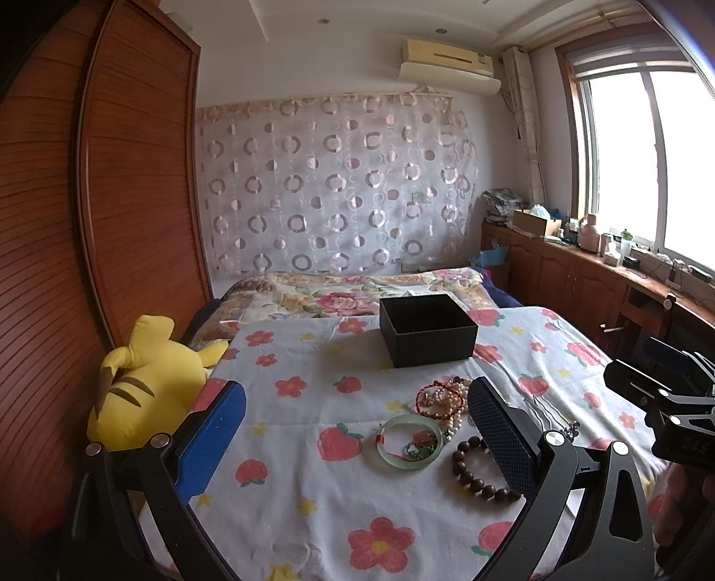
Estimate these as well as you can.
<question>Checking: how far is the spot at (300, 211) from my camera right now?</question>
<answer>about 204.8 cm</answer>
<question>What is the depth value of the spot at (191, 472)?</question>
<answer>about 6.0 cm</answer>
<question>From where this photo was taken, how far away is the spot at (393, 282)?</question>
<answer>about 147.9 cm</answer>
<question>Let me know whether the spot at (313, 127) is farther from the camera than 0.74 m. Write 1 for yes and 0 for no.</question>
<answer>1</answer>
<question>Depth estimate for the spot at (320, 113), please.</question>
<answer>about 175.5 cm</answer>
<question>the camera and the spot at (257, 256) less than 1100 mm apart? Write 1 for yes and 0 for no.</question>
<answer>0</answer>
